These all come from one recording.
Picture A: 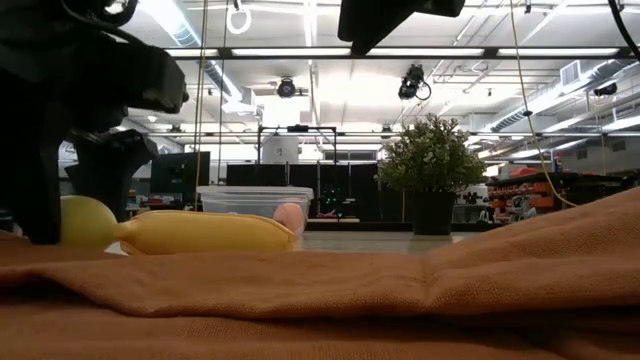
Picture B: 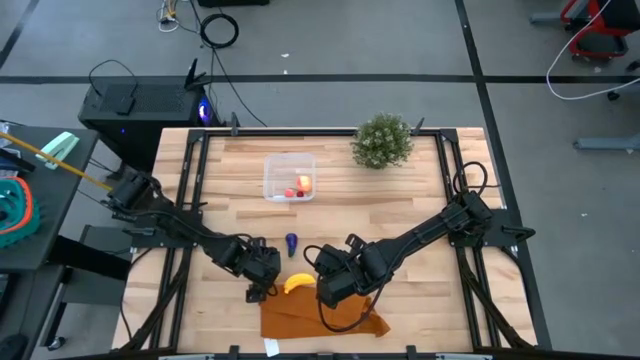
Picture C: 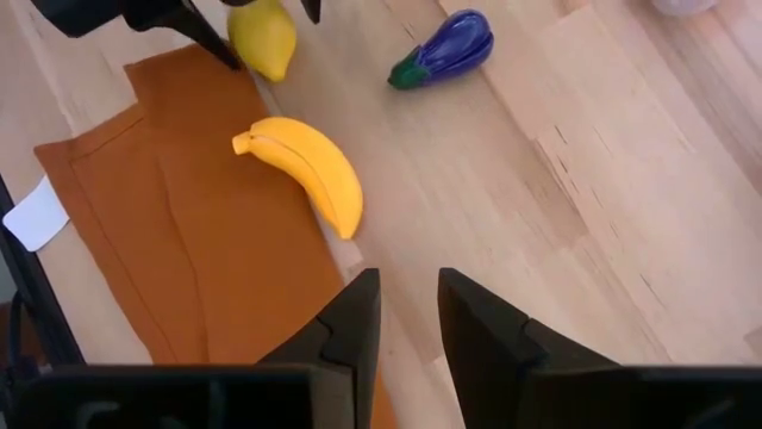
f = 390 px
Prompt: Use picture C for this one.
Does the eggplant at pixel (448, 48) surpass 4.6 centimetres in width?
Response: Nope

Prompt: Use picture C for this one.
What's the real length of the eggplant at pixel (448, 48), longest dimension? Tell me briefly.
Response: Probably 6.6 centimetres.

